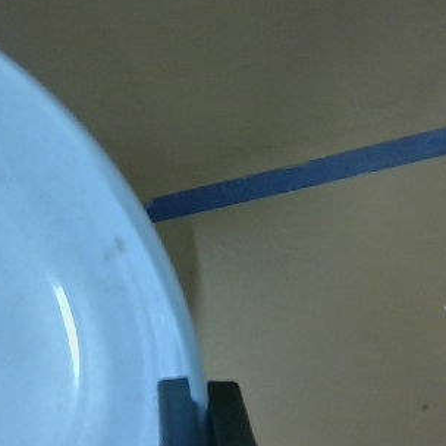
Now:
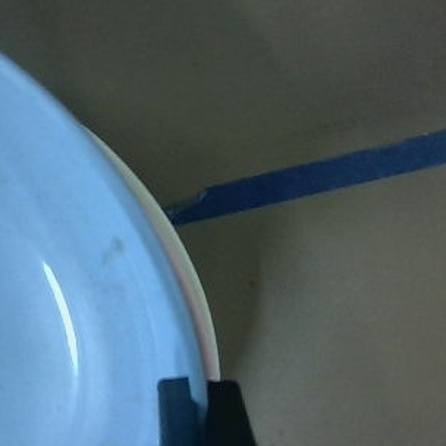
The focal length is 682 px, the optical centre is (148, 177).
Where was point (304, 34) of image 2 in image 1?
[225, 79]
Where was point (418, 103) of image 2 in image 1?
[317, 133]
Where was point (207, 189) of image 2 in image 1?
[152, 200]
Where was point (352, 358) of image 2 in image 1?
[272, 331]
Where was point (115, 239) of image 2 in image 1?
moved
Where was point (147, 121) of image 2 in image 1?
[103, 146]
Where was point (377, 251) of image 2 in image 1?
[289, 248]
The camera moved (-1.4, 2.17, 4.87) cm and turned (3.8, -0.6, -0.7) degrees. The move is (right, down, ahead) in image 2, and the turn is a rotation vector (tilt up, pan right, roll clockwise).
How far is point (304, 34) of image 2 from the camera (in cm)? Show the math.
Same point in image 1: (225, 79)
Lens distortion: small
With the camera's turn undone = (225, 79) rotated by (-3.8, 0.6, 0.7) degrees = (233, 126)
Shift in y = 126 - 34 = 92 px
Pixels from centre = 126 - 177 = -51 px
Depth = (focal length · move down - pixels from centre · move ahead) / shift = (682 · 2.17 - (-51) · 4.87) / 92 = (1479.94 - (-248.37)) / 92 = 1728.31 / 92 = 18.8 cm
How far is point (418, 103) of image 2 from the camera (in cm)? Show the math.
Same point in image 1: (317, 133)
Lens distortion: small
With the camera's turn undone = (317, 133) rotated by (-3.8, 0.6, 0.7) degrees = (325, 180)
Shift in x = 325 - 418 = -93 px
Pixels from centre = 325 - 148 = 177 px
Depth = (focal length · move right - pixels from centre · move ahead) / shift = (682 · (-1.4) - 177 · 4.87) / (-93) = (-954.8 - 861.99) / (-93) = -1816.79 / (-93) = 19.5 cm
